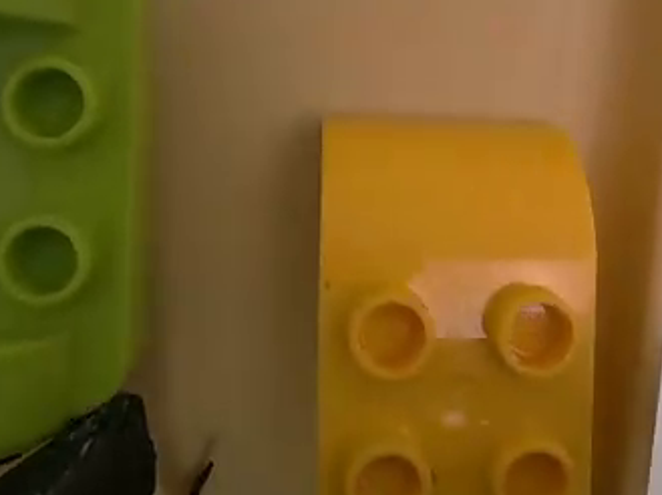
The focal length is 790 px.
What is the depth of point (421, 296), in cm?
8.7
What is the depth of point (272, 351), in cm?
10.7
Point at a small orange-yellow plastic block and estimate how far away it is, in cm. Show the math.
Position in the image: (457, 224)
Edges: (318, 364), (590, 367)
Span in pixels = √((590 − 318)² + (367 − 364)²) = 272 px
True span ≈ 3.1 cm
Distance = focal length × true span ÷ span in pixels = 790 × 3.1 ÷ 272 = 9.0 cm
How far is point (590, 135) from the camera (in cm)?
11.1
